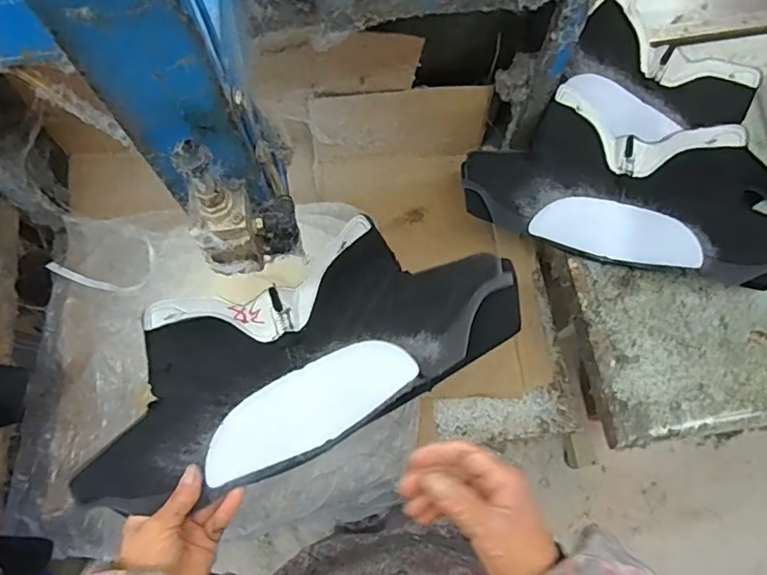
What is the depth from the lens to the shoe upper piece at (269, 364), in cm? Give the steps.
Edges: (70, 480), (517, 288)
Actual span parallel to the image plane ≈ 40.6 cm
Span in the image = √((517 - 70)² + (480 - 288)²) = 486 px
Focal length ≈ 530 px
Depth = focal length · actual span / span in the image = 530 · 40.6 / 486 = 44.3 cm
